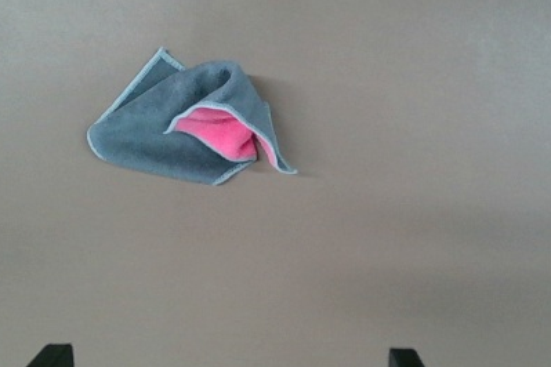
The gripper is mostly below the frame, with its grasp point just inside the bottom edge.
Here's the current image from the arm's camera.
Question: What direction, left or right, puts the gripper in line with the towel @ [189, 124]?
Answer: Left

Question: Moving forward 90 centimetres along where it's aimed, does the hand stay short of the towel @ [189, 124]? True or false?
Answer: False

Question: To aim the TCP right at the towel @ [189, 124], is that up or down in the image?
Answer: Up

